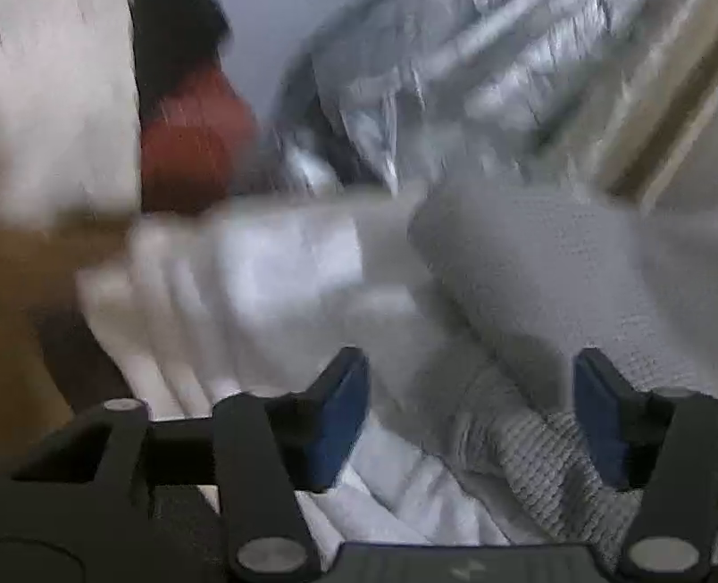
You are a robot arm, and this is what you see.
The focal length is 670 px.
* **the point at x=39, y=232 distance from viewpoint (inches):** 17.5
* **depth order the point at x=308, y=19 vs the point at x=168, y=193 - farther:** point at x=308, y=19
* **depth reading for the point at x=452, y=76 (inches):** 37.5
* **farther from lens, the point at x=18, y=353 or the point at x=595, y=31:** point at x=595, y=31
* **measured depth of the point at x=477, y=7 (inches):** 36.3
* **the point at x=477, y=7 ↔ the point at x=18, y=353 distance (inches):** 32.1
